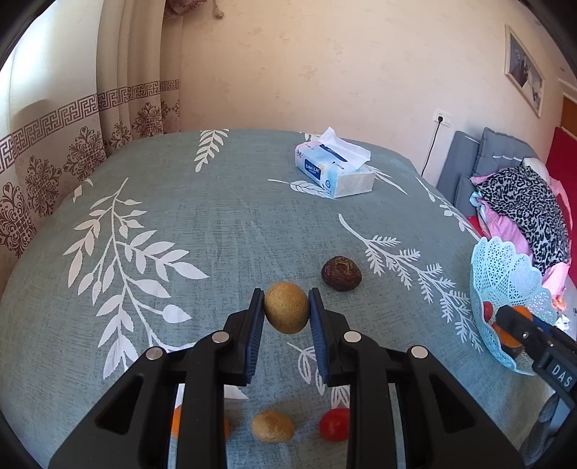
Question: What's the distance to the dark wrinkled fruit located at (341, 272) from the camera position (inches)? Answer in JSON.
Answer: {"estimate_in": 8.3}

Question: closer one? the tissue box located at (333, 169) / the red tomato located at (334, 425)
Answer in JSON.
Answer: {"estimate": "red tomato"}

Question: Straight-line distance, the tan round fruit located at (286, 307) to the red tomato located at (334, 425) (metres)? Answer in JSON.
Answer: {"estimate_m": 0.096}

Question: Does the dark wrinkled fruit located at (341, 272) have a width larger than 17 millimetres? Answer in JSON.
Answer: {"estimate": true}

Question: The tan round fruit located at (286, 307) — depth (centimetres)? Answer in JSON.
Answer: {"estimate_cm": 10.7}

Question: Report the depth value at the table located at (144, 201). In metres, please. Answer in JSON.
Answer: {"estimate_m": 0.278}

